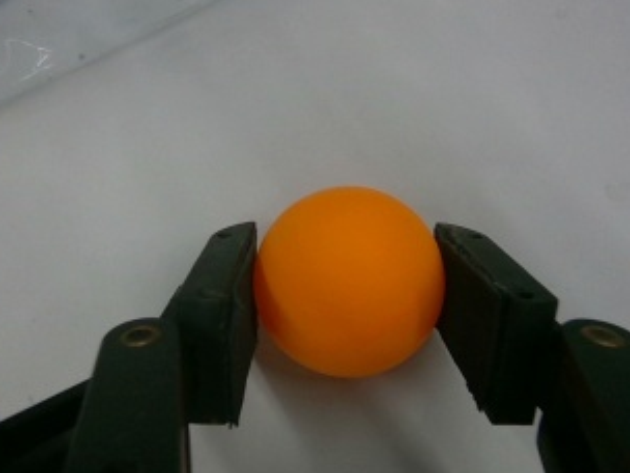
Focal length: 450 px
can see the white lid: Nope.
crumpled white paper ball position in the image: Not in this picture.
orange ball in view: Yep.
